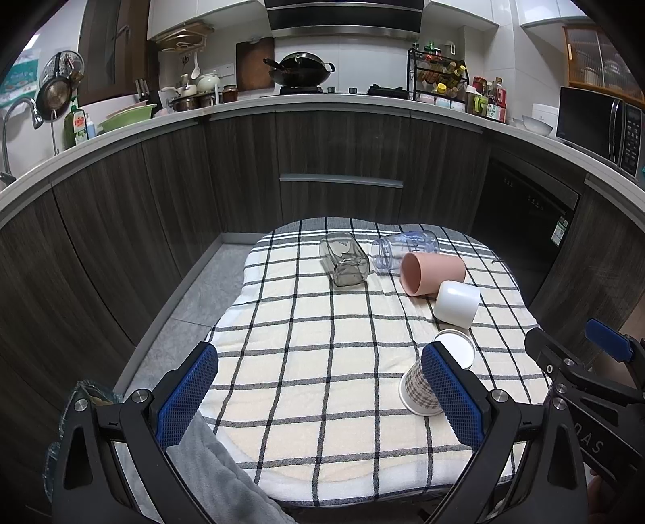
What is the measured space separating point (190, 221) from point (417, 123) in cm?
112.5

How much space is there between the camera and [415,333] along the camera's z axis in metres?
0.34

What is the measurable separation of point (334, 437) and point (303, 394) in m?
0.07

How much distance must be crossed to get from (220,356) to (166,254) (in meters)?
0.80

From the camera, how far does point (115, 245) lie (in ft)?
1.99

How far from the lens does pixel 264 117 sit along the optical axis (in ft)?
3.09

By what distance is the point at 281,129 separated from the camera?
0.97 meters

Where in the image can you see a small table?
(322, 495)

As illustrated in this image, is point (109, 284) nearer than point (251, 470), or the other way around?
point (251, 470)

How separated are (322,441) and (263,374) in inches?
4.47

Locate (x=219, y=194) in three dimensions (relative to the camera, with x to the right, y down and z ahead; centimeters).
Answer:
(-54.1, -42.9, 122.0)

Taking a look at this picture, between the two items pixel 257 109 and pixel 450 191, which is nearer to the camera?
pixel 257 109

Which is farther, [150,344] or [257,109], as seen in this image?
[257,109]

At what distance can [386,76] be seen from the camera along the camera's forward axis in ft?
3.75

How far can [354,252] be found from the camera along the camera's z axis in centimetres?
41.2

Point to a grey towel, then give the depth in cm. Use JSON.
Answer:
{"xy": [217, 472], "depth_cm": 17.3}

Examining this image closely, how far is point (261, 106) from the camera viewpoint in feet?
2.96

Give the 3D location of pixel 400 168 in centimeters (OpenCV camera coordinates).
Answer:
(37.1, -48.1, 101.4)

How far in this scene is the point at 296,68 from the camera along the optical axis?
88.1 centimetres
